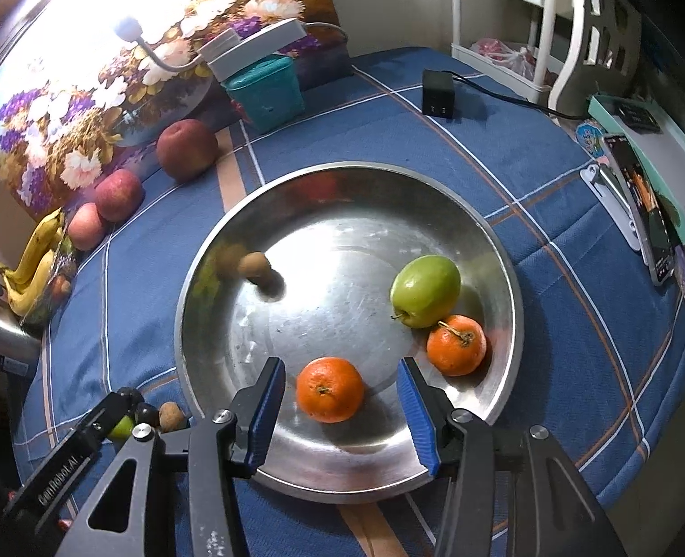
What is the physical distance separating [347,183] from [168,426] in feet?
0.782

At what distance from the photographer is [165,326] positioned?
0.691ft

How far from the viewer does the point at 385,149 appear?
0.833 ft

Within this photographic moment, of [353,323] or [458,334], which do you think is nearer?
[458,334]

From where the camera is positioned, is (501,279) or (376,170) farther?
(376,170)

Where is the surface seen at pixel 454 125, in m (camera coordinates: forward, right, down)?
(0.259, 0.127, -0.174)

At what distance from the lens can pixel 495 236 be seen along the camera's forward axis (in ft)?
0.533

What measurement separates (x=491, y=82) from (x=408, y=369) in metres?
0.450

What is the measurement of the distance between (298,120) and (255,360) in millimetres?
282

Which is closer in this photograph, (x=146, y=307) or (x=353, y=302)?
(x=353, y=302)

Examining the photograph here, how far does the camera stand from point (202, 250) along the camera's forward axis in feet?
0.644

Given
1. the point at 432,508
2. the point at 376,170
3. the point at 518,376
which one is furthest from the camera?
the point at 376,170

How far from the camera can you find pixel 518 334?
5.27 inches

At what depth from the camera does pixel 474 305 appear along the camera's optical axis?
6.76 inches

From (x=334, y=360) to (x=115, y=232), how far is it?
0.364 m

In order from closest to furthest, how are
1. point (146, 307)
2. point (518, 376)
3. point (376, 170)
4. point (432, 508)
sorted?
point (432, 508) → point (518, 376) → point (376, 170) → point (146, 307)

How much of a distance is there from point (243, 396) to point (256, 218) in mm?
160

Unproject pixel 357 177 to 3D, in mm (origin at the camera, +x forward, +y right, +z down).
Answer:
(208, 12, -80)

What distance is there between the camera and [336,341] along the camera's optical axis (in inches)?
7.28

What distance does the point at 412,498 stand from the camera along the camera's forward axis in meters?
0.130

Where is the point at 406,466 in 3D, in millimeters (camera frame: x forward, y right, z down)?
(125, 36, 104)

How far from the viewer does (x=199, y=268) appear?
0.629 ft

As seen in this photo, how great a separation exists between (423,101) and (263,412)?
0.323 meters
